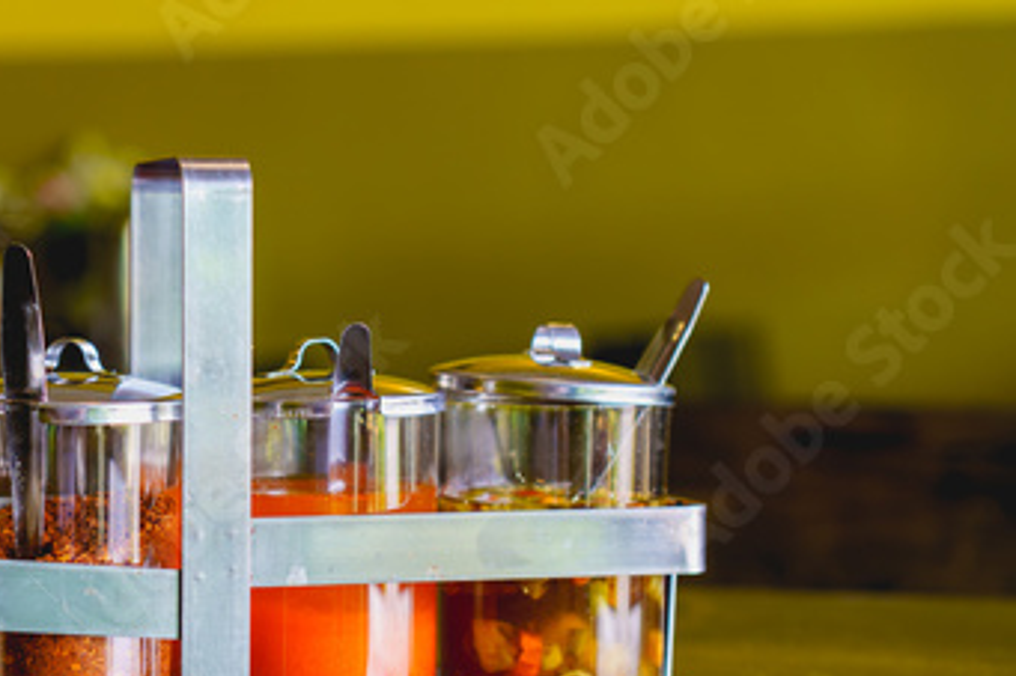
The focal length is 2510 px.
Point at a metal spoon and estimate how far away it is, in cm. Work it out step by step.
Position in the image: (22, 388)
Endpoints: (19, 245), (25, 555)
Size in pixels = sqrt((25 - 19)^2 + (555 - 245)^2) = 310 px
Actual size ≈ 8.7 cm
Distance from the camera = focal length * actual size / size in pixels = 2510 * 8.7 / 310 = 70.4 cm
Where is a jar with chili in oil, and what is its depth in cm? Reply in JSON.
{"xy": [552, 469], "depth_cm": 77.0}
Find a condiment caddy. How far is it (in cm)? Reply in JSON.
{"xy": [168, 582], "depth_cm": 71.6}
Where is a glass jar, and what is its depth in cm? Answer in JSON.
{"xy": [72, 525], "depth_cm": 72.2}
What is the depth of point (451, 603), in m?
0.766
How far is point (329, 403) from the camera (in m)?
0.741
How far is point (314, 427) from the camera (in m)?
0.749
